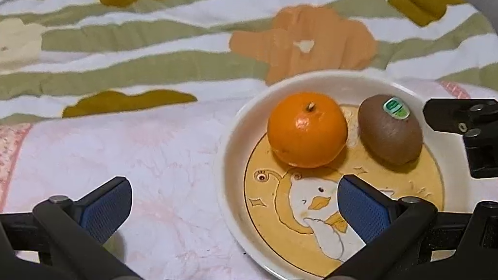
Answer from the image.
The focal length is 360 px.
narrower than 80mm, the mandarin located at (306, 126)? True or false? true
Between the kiwi located at (390, 131) and the striped flowered quilt located at (220, 14), how far is it? Tell me briefly. About 566mm apart.
